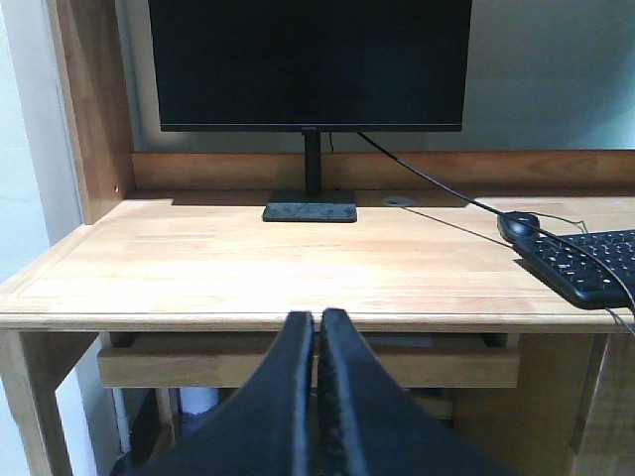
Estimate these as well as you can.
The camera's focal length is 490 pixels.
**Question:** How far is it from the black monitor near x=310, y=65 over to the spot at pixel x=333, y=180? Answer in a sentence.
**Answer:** The 3D distance between the black monitor near x=310, y=65 and the spot at pixel x=333, y=180 comes to 31.5 cm.

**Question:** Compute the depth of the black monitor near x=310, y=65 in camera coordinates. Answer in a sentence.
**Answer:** Looking through the camera, the black monitor near x=310, y=65 is about 82.7 cm away.

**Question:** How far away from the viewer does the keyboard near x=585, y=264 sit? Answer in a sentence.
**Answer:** Measured from the camera, the keyboard near x=585, y=264 is 63.4 cm away.

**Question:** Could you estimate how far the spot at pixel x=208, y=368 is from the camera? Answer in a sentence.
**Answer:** In this image, the depth of the spot at pixel x=208, y=368 is roughly 59.1 cm.

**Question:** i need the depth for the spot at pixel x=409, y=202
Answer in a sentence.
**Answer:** The camera sees the spot at pixel x=409, y=202 at a depth of 98.5 cm.

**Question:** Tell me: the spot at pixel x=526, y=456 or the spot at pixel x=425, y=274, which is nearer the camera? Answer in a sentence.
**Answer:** When the spot at pixel x=526, y=456 and the spot at pixel x=425, y=274 are compared by distance to the camera, the closer is the spot at pixel x=425, y=274.

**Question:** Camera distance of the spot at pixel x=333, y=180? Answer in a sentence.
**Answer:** The distance from the camera to the spot at pixel x=333, y=180 is 108.7 cm.

